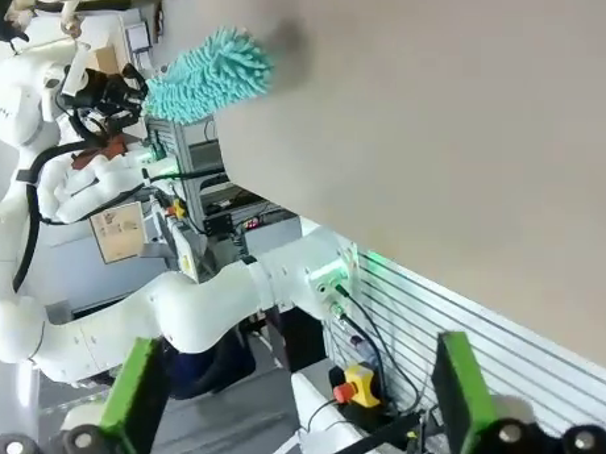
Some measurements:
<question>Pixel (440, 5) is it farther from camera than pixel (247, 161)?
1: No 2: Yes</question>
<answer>1</answer>
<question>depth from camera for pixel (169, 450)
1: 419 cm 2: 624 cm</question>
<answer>1</answer>
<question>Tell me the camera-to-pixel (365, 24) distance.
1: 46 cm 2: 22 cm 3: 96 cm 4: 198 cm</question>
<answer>1</answer>
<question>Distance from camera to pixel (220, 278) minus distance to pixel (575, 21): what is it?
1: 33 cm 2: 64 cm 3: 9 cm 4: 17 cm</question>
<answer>2</answer>
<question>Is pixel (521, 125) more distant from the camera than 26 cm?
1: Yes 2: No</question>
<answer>1</answer>
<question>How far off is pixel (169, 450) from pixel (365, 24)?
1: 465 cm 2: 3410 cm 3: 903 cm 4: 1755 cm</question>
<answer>1</answer>
